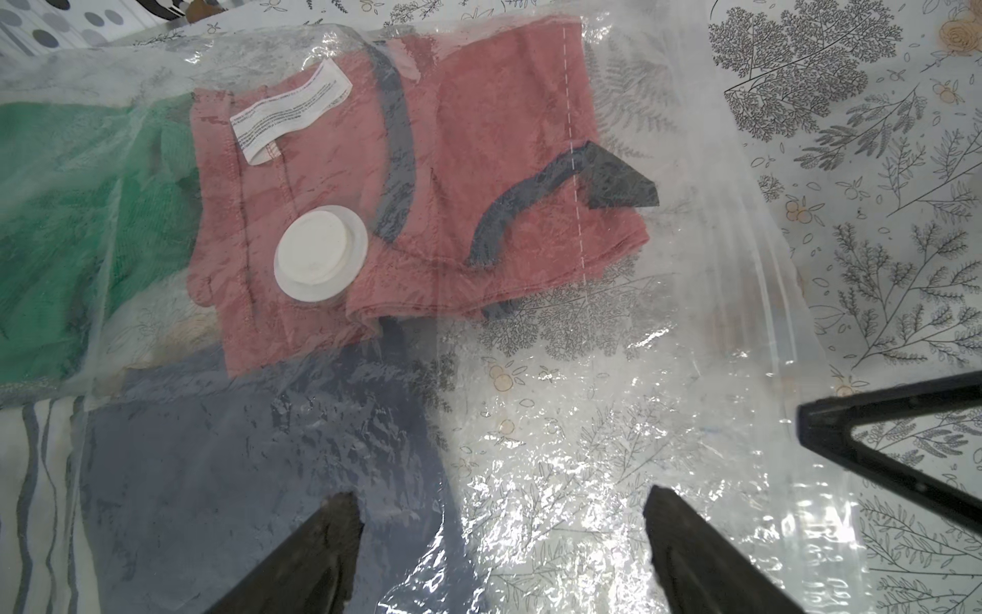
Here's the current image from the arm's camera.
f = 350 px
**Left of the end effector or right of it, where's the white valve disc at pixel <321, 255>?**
left

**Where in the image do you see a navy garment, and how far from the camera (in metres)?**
<238, 478>, 0.198 m

